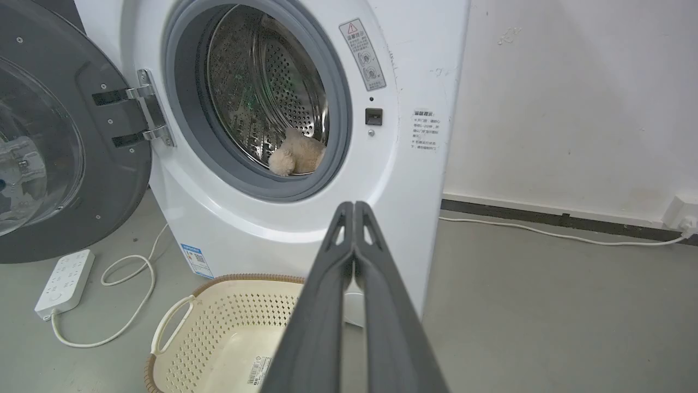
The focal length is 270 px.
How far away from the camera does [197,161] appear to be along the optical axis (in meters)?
0.53

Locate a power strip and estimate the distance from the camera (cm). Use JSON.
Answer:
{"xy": [64, 282], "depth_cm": 74.1}

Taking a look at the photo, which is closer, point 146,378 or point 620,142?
point 146,378

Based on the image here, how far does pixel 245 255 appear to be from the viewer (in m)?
0.60

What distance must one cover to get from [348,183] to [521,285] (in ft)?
1.91

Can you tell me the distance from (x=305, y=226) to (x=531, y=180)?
0.73 meters

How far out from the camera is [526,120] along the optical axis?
0.75 metres

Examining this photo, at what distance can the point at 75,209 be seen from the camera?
473 mm

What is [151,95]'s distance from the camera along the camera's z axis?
47.2cm

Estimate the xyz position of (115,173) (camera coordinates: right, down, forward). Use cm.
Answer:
(-42.7, -3.7, 47.8)

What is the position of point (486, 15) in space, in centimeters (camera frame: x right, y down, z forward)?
(36.1, -46.6, 68.0)

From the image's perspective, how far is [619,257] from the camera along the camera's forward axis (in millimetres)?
726

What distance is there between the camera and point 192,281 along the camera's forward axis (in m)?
0.76

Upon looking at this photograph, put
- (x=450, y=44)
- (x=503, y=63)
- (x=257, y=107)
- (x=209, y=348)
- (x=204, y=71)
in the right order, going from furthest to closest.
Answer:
(x=503, y=63) → (x=257, y=107) → (x=209, y=348) → (x=204, y=71) → (x=450, y=44)

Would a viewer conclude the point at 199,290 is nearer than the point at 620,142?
Yes

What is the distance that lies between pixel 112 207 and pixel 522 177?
41.67 inches

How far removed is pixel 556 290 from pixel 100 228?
3.435ft

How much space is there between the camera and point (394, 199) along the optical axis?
0.38m
